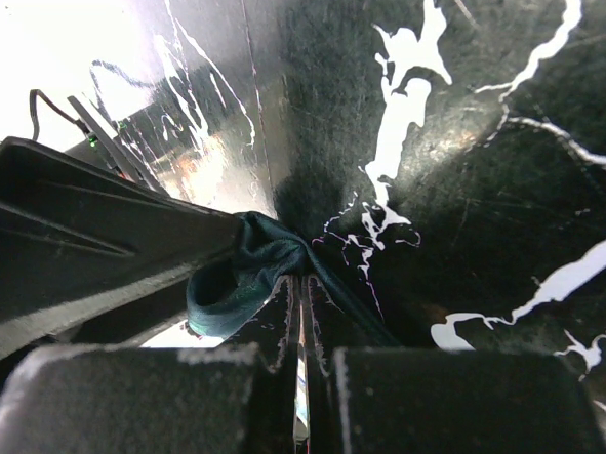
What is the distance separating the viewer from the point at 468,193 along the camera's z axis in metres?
0.064

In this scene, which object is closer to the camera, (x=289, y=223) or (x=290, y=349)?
(x=290, y=349)

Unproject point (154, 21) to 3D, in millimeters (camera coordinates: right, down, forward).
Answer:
(-48, -67, 129)

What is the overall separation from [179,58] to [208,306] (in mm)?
83

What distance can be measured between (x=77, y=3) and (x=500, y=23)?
0.734 feet

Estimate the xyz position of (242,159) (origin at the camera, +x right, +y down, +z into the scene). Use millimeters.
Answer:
(-21, -24, 142)

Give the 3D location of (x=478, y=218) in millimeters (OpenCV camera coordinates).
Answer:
(29, -1, 66)

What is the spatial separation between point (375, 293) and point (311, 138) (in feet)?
0.169

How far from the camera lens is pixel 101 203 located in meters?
0.132

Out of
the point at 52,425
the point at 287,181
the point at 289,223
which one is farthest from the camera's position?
the point at 289,223

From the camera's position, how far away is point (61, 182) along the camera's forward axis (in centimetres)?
13.3

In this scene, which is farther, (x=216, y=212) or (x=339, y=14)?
(x=216, y=212)

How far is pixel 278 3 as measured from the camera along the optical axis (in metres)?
0.073

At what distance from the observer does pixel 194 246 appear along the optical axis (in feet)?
0.425

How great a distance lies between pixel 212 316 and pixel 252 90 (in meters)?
0.072

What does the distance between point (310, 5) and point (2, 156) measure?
0.366ft

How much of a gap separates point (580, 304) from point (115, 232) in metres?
0.122

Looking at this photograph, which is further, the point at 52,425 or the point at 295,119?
the point at 295,119

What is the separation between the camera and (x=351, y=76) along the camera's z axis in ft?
0.228

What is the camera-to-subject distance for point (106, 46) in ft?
0.667

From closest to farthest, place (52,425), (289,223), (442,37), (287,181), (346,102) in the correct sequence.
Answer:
(52,425) < (442,37) < (346,102) < (287,181) < (289,223)

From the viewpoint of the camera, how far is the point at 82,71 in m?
0.321

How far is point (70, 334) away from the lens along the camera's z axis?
14.7 cm
